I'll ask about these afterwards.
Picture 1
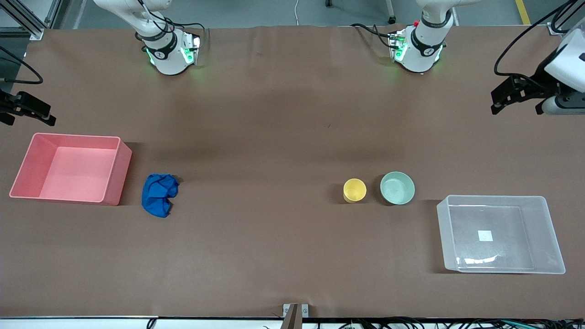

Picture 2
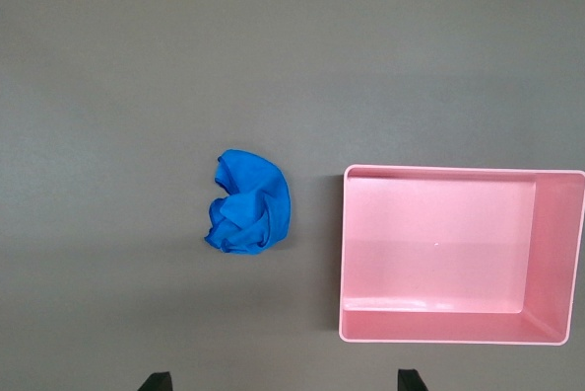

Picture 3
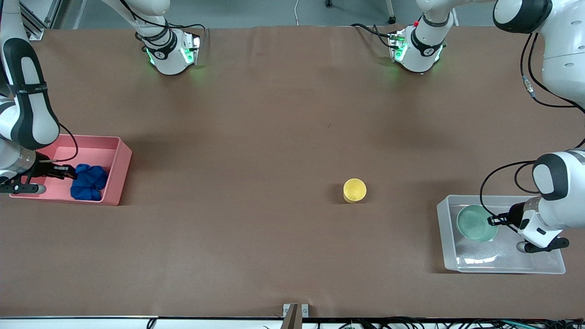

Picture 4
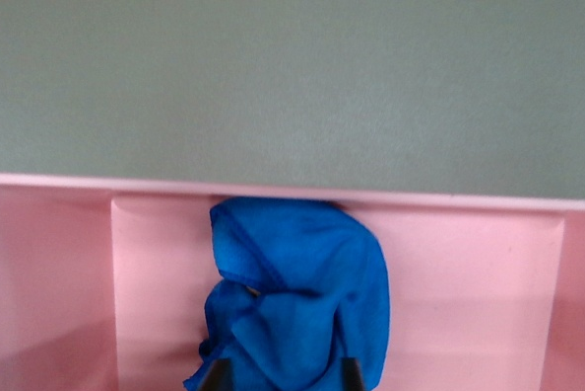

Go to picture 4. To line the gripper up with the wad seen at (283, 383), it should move 0 cm left and 3 cm down.
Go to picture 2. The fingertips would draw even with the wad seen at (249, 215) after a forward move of 41 cm.
